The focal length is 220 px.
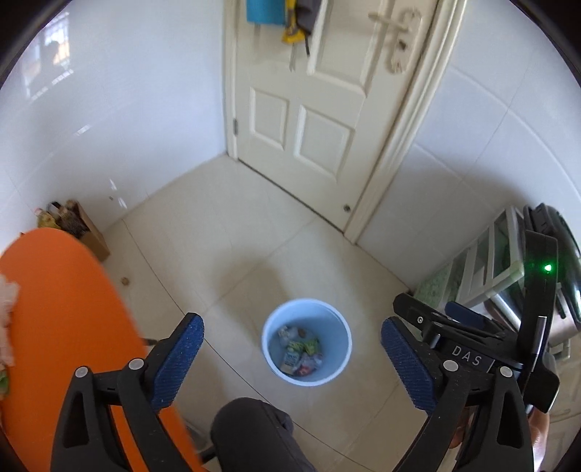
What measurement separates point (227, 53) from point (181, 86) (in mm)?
200

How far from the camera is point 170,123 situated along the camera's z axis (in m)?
0.665

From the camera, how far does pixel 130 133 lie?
1.922 ft

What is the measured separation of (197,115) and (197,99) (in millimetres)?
68

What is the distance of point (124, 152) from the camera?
2.052ft

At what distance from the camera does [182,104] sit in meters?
0.635

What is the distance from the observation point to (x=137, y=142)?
63.7 cm

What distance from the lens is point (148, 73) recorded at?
45.8cm

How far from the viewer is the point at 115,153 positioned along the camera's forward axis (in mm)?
602

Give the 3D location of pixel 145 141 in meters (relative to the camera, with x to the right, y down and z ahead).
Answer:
(-0.535, -0.381, 0.656)

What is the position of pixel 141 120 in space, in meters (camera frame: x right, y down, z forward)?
(-0.518, -0.432, 0.582)

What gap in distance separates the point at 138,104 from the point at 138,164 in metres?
0.255

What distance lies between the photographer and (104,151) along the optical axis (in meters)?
0.563
